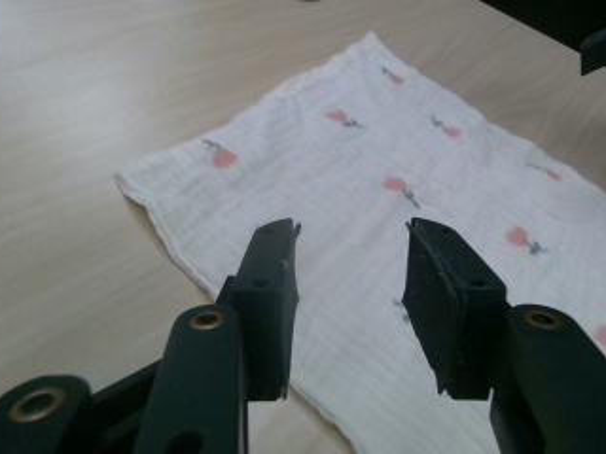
does the point at (440,210) sit closer to the lens than the point at (71,358) does
Return JSON. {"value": false}
So how far away from us is the point at (86,148) in this picture? I need it in m. Return JSON. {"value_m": 0.240}
the depth at the point at (125,184)? I need it in m. Return JSON. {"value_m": 0.228}
